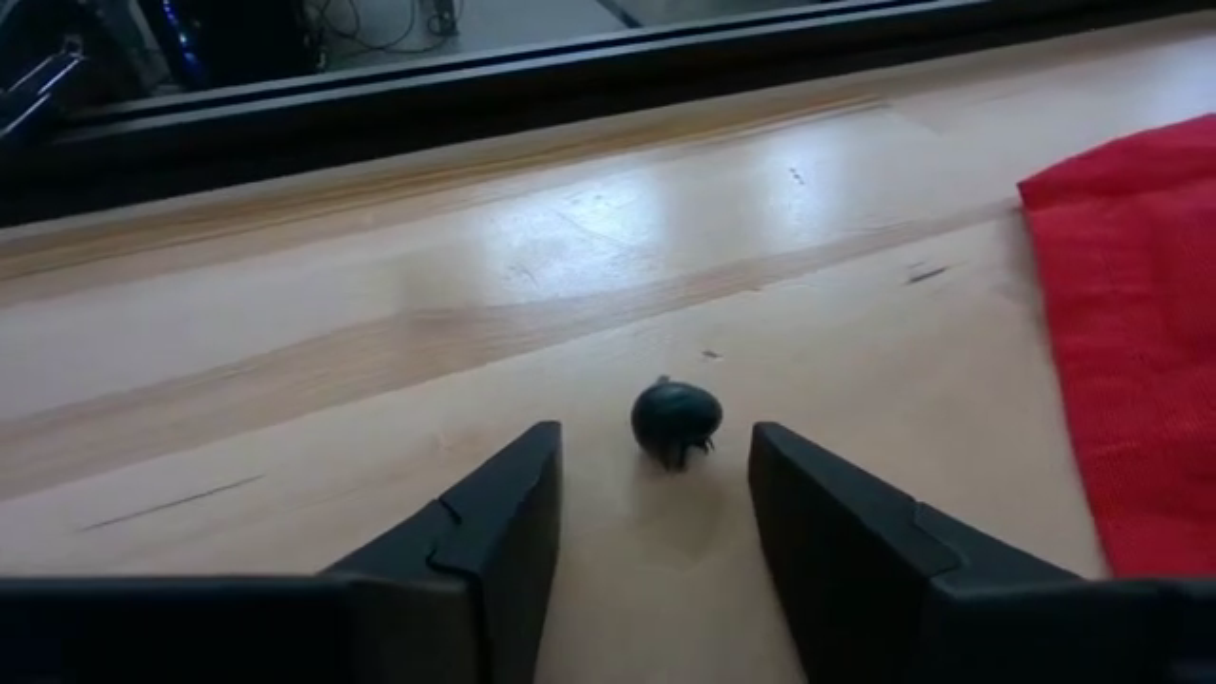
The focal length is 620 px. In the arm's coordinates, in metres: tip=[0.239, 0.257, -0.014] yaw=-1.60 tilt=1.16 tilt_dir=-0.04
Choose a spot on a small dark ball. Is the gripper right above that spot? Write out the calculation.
Small dark ball: pixel (677, 409)
Going straight down, the gripper lands at: (668, 454)
Offset right in the picture ≈ 0.001 m
Offset up in the picture ≈ 0.005 m
Picture right, in the arm's axes = (cos(yaw), sin(yaw)) = (cos(-1.60), sin(-1.60)) = (-0.029, -1.000)
Picture up, in the arm's axes = (-sin(yaw), cos(yaw)) = (1.000, -0.029)
Move = offset right × picture right + offset up × picture up = 0.001 × (-0.029, -1.000) + 0.005 × (1.000, -0.029) = (0.005, -0.001) m
Goal = tip + move = (0.239, 0.257) + (0.005, -0.001) = (0.244, 0.256) m
Distance to move = √(0.005² + (-0.001)²) = 0.005 m
Lined up (within 0.02 m)? 0.005 < 0.02, so yes
